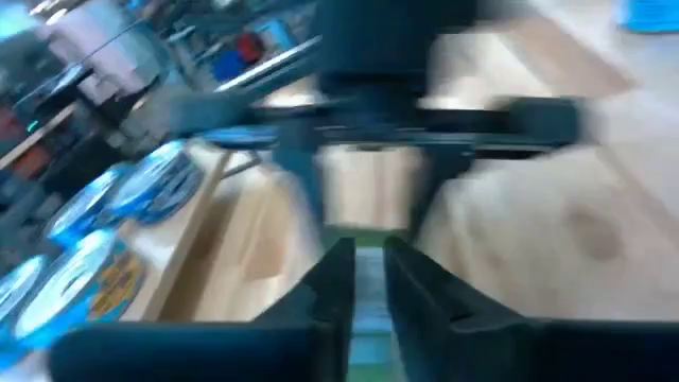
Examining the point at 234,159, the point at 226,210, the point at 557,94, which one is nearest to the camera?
the point at 557,94

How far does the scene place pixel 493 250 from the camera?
0.624 feet

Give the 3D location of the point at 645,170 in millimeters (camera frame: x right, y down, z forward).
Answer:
(161, -13, 180)

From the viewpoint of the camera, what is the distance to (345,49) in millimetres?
100

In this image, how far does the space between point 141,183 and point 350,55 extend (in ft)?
0.94

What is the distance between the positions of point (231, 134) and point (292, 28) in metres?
1.63

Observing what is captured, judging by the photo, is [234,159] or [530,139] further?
[234,159]

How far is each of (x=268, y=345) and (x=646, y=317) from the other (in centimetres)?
17.0

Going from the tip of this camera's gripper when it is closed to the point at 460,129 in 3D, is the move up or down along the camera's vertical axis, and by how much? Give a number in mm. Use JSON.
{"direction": "up", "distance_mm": 46}

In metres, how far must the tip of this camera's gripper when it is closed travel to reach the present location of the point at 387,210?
0.14

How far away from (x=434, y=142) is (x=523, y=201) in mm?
94

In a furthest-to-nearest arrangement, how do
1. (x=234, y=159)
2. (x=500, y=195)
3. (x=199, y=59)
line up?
(x=199, y=59), (x=234, y=159), (x=500, y=195)

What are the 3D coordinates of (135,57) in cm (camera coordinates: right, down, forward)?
(-237.6, -157.1, 392.4)

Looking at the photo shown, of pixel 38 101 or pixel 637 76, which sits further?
pixel 38 101

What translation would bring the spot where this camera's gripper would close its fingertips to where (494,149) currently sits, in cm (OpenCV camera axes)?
(5.3, -3.8, 3.2)

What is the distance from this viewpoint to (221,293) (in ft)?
0.90

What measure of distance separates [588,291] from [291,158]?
14.7 centimetres

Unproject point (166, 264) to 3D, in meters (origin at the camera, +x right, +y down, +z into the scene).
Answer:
(-0.133, 0.053, 0.258)

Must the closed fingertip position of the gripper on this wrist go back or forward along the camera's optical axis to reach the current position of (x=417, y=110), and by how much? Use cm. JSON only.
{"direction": "forward", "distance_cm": 3.2}

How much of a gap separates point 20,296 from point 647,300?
395 mm

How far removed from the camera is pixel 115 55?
376.2 centimetres

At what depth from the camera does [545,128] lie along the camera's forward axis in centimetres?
13.0

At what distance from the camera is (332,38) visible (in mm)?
98

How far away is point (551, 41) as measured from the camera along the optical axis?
0.983ft

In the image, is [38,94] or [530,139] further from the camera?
[38,94]

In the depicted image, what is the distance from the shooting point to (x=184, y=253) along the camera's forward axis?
10.83 inches

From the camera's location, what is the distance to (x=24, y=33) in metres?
3.20
